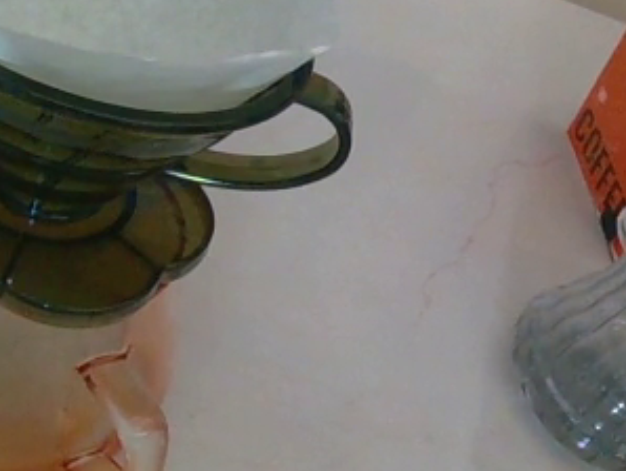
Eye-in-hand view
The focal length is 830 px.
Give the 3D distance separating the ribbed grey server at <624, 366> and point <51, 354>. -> About 23.7 centimeters.
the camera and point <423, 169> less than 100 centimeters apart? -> Yes.
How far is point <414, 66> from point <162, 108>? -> About 39.5 centimeters.
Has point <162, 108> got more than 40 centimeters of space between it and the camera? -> No.
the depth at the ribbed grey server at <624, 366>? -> About 35.5 centimeters.
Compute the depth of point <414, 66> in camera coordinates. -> About 55.4 centimeters.
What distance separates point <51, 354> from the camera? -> About 27.6 centimeters.
